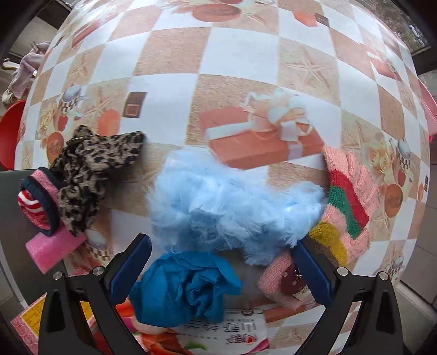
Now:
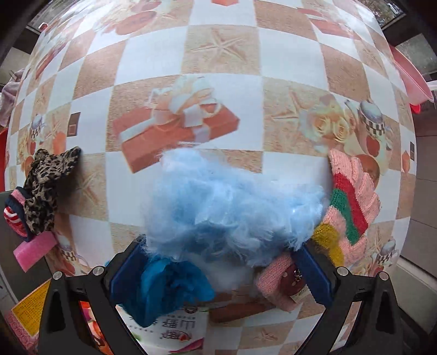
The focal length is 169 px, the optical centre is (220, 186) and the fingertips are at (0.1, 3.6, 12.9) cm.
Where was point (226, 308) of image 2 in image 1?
[274, 310]
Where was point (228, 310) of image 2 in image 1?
[275, 312]
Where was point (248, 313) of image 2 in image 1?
[286, 314]
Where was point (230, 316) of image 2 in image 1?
[273, 317]
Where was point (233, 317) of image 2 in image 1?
[275, 318]
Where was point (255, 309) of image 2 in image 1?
[291, 311]
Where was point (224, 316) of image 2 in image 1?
[269, 317]
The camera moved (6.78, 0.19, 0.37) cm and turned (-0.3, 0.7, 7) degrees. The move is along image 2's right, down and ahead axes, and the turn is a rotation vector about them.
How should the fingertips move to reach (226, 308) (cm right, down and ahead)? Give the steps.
Same point in image 1: (274, 310)
Lens distortion: too large to triangulate
Estimated depth ≈ 13.9 cm
Right of the camera ≈ 0.6 cm
Down from the camera ≈ 12.4 cm
From the fingertips = (right, down, depth) - fingertips = (0.6, 12.4, 13.9) - (0.1, 3.6, 12.9) = (0.5, 8.8, 1.0) cm
Would the fingertips close on that exact spot? no
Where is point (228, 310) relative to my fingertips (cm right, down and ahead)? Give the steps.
Same point in image 1: (275, 312)
Lens distortion: too large to triangulate
Estimated depth ≈ 13.9 cm
Right of the camera ≈ 0.8 cm
Down from the camera ≈ 12.7 cm
From the fingertips = (right, down, depth) - fingertips = (0.8, 12.7, 13.9) - (0.1, 3.6, 12.9) = (0.7, 9.1, 1.0) cm
Would the fingertips close on that exact spot? no
